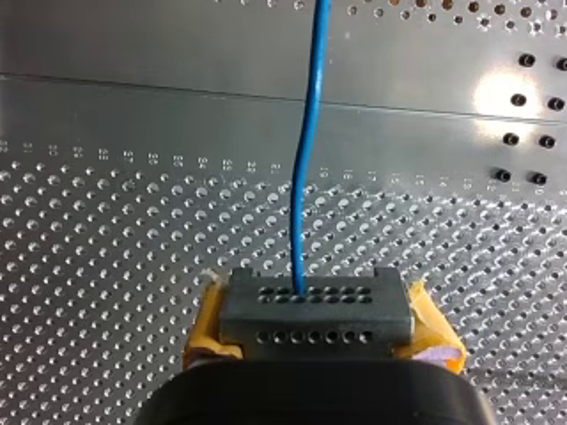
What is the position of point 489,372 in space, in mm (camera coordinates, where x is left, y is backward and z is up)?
(-193, -489, -150)

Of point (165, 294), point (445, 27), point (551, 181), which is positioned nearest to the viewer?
point (445, 27)

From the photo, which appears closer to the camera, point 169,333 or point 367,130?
point 367,130

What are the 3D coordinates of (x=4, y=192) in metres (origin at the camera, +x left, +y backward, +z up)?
(0.230, -0.453, 0.017)

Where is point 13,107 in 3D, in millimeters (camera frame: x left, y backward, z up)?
(212, -434, 83)

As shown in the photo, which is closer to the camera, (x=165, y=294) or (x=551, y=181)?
(x=551, y=181)

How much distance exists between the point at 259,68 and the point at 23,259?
0.261 meters

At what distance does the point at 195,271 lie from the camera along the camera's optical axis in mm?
467

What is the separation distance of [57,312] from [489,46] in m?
0.426

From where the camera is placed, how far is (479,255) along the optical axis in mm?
456

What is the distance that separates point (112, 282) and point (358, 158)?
0.784ft

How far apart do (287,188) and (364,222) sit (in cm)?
7.1

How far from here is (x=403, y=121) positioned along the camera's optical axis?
1.395ft

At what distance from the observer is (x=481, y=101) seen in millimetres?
419

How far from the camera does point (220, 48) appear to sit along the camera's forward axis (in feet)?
1.363

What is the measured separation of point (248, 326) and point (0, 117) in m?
0.404

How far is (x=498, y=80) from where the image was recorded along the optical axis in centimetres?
41.4

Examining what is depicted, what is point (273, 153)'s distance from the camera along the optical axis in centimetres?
43.6

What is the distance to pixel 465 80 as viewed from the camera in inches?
16.34

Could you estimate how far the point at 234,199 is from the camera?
17.65 inches

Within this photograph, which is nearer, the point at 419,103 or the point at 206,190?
the point at 419,103

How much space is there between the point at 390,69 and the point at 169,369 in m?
0.328

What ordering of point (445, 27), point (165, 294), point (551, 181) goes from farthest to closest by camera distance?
1. point (165, 294)
2. point (551, 181)
3. point (445, 27)
